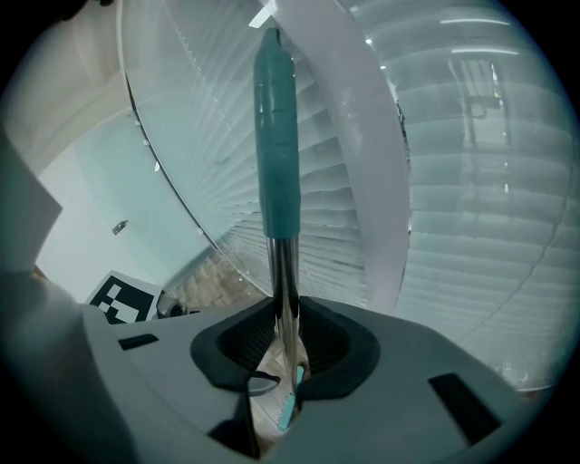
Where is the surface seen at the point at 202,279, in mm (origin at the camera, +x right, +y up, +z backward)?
(-921, -532, -1286)

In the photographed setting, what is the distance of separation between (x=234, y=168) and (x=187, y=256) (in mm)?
1941

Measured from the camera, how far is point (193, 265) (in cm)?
162.0

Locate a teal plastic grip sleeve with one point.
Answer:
(276, 146)

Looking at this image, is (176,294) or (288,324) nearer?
(288,324)

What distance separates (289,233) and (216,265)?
1.613 meters

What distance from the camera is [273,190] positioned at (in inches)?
2.97

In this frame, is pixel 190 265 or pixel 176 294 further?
pixel 190 265

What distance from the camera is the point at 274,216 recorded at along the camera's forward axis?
7.8 cm

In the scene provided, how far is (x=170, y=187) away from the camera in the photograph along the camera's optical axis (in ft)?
4.508

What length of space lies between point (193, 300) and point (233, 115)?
1504mm

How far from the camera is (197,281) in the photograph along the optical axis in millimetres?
1302

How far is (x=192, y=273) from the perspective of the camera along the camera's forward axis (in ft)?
4.881

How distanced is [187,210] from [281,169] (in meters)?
1.989

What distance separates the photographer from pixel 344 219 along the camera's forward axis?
13.5 centimetres

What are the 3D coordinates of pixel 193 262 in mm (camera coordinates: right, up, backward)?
(-1305, -445, -1643)

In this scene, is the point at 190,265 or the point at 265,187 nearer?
the point at 265,187

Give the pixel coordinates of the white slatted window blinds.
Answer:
(471, 226)

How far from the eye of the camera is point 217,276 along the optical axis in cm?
121.2
